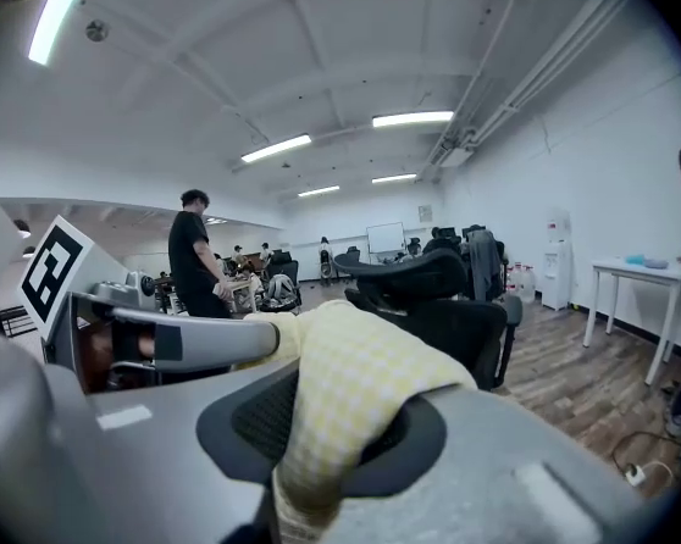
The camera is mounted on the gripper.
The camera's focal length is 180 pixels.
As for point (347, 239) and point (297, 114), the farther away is point (347, 239).
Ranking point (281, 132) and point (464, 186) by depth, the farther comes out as point (464, 186).
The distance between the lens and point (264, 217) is 16 feet.
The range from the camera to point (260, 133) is 7 feet.
